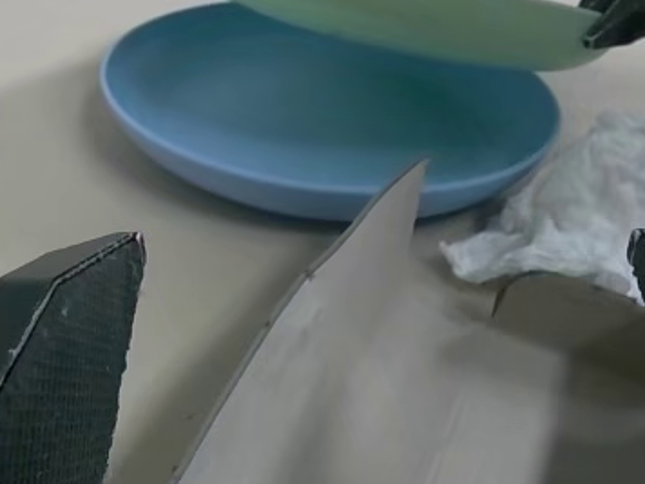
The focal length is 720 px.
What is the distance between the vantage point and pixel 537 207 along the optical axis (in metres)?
0.228

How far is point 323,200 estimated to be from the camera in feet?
0.732

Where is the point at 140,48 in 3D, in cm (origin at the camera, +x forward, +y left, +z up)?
(29.1, 7.5, 8.1)

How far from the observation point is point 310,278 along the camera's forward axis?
180mm

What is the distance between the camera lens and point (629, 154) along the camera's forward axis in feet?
0.724

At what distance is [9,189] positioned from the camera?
243mm

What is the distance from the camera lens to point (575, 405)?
0.189 meters

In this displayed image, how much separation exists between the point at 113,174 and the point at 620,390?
17.9 cm

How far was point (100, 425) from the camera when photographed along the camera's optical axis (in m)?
0.086

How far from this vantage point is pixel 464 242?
0.764 feet

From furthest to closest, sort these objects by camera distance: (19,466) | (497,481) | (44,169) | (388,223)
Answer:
(44,169) > (388,223) > (497,481) > (19,466)

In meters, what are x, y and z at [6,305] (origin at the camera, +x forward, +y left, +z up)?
(0.073, 0.032, -0.006)

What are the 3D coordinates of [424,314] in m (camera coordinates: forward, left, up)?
(0.210, -0.030, -0.021)

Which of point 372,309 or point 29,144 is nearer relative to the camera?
point 372,309

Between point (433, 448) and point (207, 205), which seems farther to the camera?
point (207, 205)

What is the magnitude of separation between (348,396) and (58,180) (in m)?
0.134

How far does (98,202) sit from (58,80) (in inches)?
3.95

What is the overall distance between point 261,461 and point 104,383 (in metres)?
0.082

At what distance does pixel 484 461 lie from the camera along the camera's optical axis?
0.172 meters

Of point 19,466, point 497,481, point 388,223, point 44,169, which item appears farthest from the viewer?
point 44,169

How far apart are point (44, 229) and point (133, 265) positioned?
141mm

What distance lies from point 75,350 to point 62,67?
0.277m

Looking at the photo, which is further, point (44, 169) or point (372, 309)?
point (44, 169)
